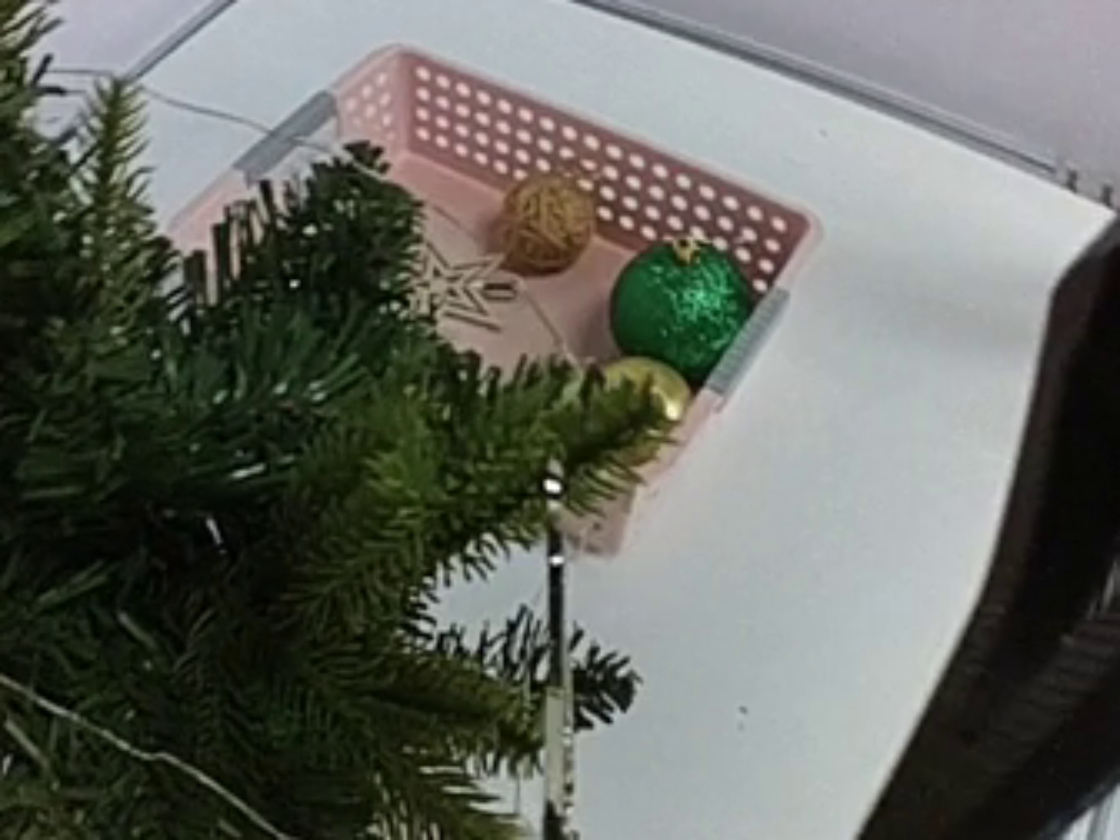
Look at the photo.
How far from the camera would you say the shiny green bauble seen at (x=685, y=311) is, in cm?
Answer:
57.2
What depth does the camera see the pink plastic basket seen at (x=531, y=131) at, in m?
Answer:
0.666
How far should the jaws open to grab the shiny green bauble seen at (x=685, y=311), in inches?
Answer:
2.7
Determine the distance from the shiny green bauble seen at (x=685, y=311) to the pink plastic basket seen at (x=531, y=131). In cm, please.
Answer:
16.7
